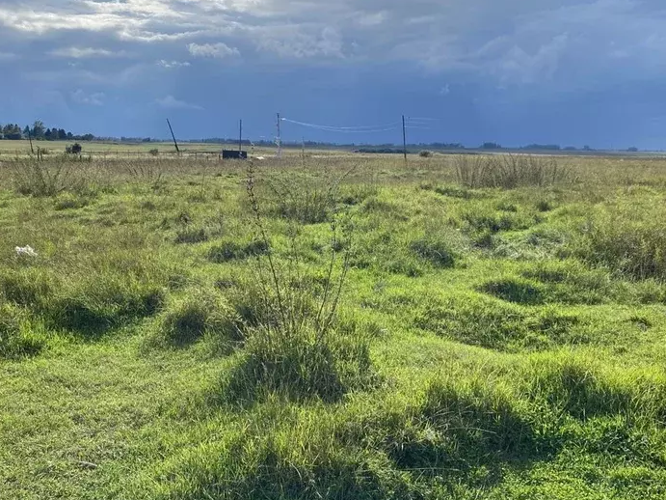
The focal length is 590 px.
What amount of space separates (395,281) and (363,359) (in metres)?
3.00

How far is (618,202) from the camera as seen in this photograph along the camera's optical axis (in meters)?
12.8

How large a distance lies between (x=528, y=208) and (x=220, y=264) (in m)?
7.11

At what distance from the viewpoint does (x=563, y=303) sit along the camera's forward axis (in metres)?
6.93

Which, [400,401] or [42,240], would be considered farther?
[42,240]

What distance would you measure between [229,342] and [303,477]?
232cm

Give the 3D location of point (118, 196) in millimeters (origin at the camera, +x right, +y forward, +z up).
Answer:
(-5730, 15835, 1432)

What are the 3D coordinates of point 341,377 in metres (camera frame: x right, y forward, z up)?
(0.07, 4.65, -1.01)

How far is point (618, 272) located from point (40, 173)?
1485 cm

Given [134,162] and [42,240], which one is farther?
[134,162]

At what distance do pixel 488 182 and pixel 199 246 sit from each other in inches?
457

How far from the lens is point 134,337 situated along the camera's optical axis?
6.05 metres

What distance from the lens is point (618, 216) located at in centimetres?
1010

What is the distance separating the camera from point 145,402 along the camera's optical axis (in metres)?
4.57

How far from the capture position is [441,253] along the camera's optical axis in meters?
8.97

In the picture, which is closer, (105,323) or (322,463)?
(322,463)

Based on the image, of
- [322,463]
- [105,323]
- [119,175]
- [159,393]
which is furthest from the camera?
[119,175]

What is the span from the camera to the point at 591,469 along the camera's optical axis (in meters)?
3.63

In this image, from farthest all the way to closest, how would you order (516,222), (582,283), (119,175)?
(119,175) → (516,222) → (582,283)

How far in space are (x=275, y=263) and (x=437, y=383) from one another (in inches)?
158

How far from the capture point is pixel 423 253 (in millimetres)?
9018

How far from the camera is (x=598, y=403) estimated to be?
166 inches

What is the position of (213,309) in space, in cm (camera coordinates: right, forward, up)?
(-122, 607, -61)
